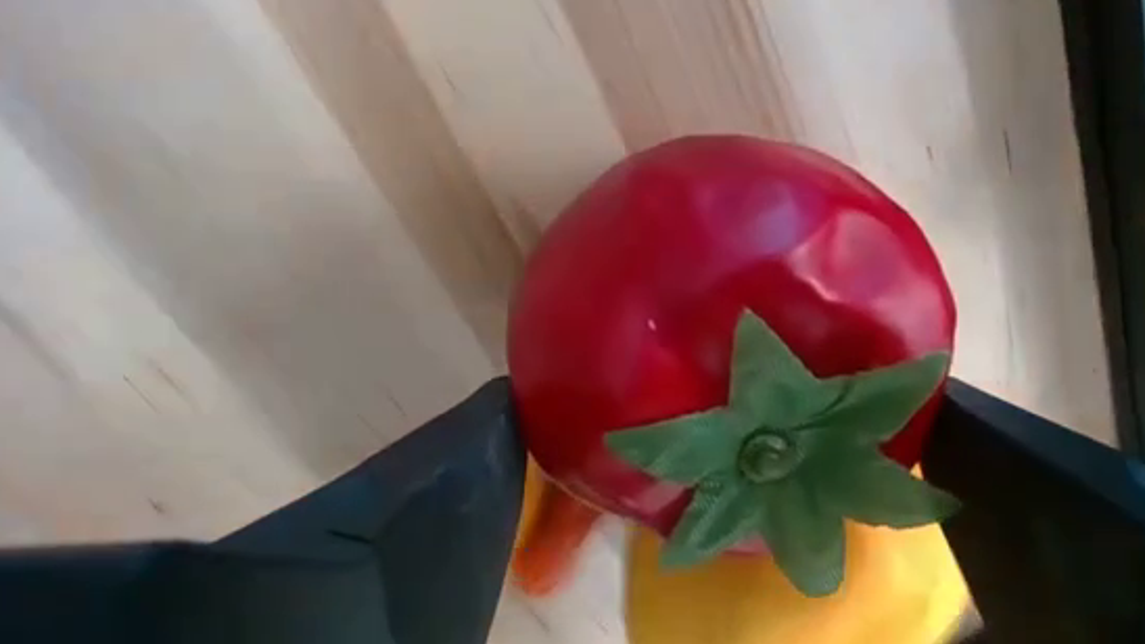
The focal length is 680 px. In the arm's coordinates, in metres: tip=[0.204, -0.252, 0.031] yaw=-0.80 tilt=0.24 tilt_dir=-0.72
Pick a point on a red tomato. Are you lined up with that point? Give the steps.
Red tomato: pixel (734, 339)
Where the gripper would land: (735, 404)
Error right in the picture ≈ -0.008 m
Error up in the picture ≈ 0.022 m
Picture right, in the arm's axes = (cos(yaw), sin(yaw)) = (cos(-0.80), sin(-0.80)) = (0.697, -0.717)
Picture up, in the arm's axes = (-sin(yaw), cos(yaw)) = (0.717, 0.697)
Move = error right × picture right + error up × picture up = -0.008 × (0.697, -0.717) + 0.022 × (0.717, 0.697) = (0.010, 0.021) m
New position = tip + move = (0.204, -0.252) + (0.010, 0.021) = (0.214, -0.231) m
Length of the move = √(0.010² + 0.021²) = 0.023 m
Lined up (within 0.02 m)? 0.023 ≥ 0.02, so no
